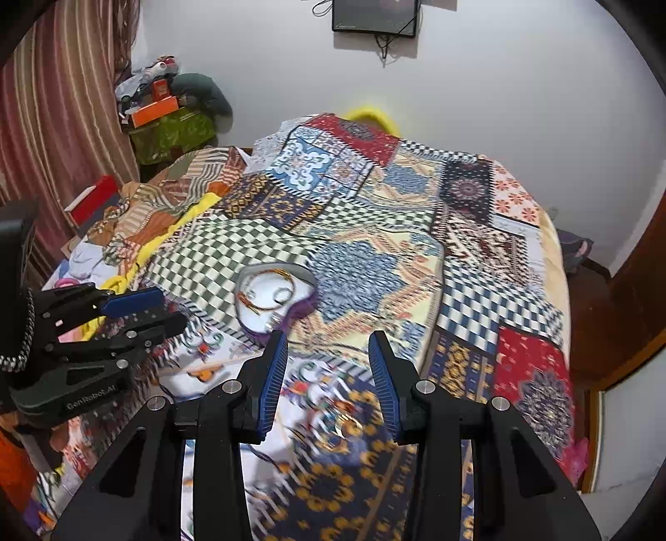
Q1. What's the range from the camera to the surface at (282, 86), in centimetres?
A1. 115.1 cm.

Q2. For this image, determine the depth of the surface at (356, 134). In centimetres, please.
A2. 63.0 cm.

Q3. In this image, which is closer: the surface at (518, 227) or the surface at (503, 160)?
A3. The surface at (518, 227).

Q4. Please tell me the depth of the surface at (388, 230) as seen from the camera. In centimetres, please.
A4. 38.4 cm.

Q5. distance the surface at (356, 134) and the surface at (371, 419)
In centimetres, please.
A5. 67.6 cm.

